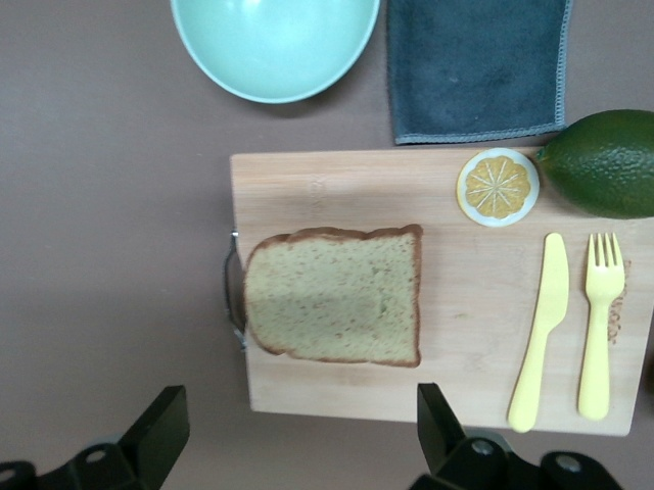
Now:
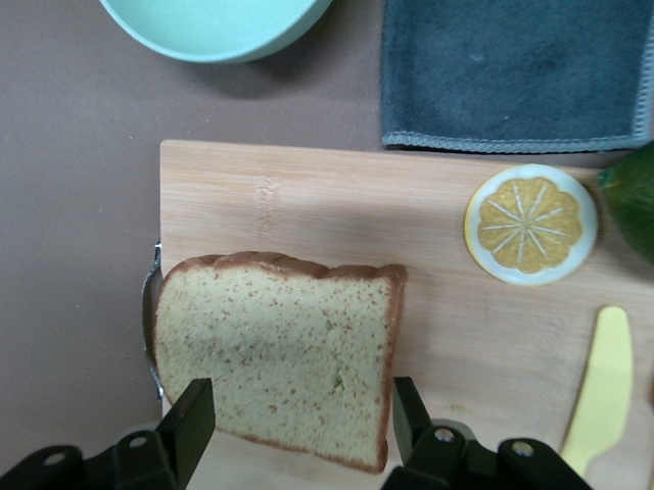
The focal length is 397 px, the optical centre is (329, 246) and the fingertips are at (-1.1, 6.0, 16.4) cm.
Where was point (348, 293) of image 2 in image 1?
[386, 247]
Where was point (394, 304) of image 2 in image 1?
[418, 250]
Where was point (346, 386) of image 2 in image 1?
[390, 310]
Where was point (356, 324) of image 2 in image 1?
[393, 267]
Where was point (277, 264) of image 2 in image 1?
[334, 234]
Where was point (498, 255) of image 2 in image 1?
[480, 209]
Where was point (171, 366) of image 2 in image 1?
[259, 319]
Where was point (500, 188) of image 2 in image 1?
[477, 165]
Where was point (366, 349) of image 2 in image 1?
[401, 283]
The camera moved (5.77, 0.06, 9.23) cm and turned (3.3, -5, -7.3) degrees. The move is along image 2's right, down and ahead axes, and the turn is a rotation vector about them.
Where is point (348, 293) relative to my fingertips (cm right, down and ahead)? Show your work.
Match in image 1: (386, 247)
Lens distortion: small
Corrected for the turn = (386, 247) rotated by (-3.3, 5, 7.3) degrees = (420, 280)
Parallax in x = 420 - 348 = 72 px
Pixels from centre = 420 - 329 = 91 px
Depth = (focal length * move right - pixels from centre * move ahead) / parallax = (397 * 5.77 - 91 * 9.23) / 72 = (2290.69 - 839.93) / 72 = 1450.76 / 72 = 20.1 cm
Right of the camera = (x - centre x) * depth / focal length = (348 - 329) * 20.1 / 397 = 1.0 cm
Down from the camera = (y - centre y) * depth / focal length = (293 - 246) * 20.1 / 397 = 2.4 cm
From the fingertips = (right, down, depth) - fingertips = (1.0, 2.4, 20.1) - (-1.1, 6.0, 16.4) = (2.1, -3.6, 3.7) cm
Between the fingers? no
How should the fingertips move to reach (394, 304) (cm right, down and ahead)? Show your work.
Match in image 1: (418, 250)
Lens distortion: small
Corrected for the turn = (418, 250) rotated by (-3.3, 5, 7.3) degrees = (453, 287)
Parallax in x = 453 - 394 = 59 px
Pixels from centre = 453 - 329 = 124 px
Depth = (focal length * move right - pixels from centre * move ahead) / parallax = (397 * 5.77 - 124 * 9.23) / 59 = (2290.69 - 1144.52) / 59 = 1146.17 / 59 = 19.4 cm
Right of the camera = (x - centre x) * depth / focal length = (394 - 329) * 19.4 / 397 = 3.2 cm
Down from the camera = (y - centre y) * depth / focal length = (304 - 246) * 19.4 / 397 = 2.8 cm
From the fingertips = (right, down, depth) - fingertips = (3.2, 2.8, 19.4) - (-1.1, 6.0, 16.4) = (4.3, -3.2, 3.0) cm
Between the fingers? no
